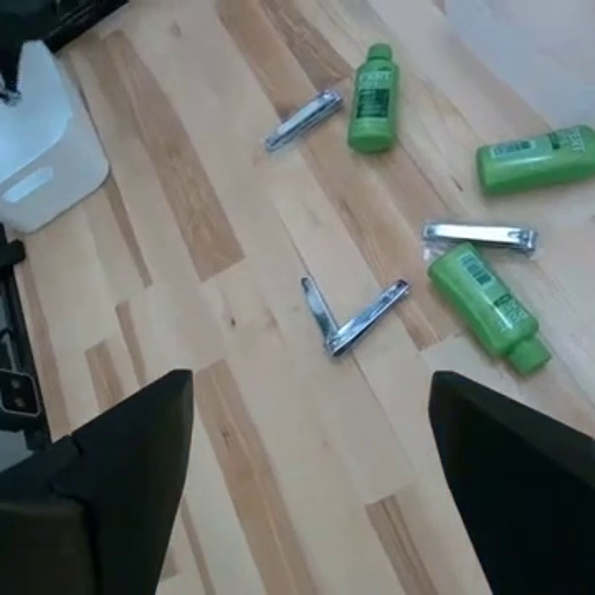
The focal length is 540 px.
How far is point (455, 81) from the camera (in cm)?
46.3
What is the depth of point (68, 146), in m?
0.51
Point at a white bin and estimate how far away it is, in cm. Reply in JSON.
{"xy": [27, 166], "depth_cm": 49.7}
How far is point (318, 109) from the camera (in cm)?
49.1
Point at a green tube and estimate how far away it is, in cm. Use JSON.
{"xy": [504, 328], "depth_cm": 35.8}
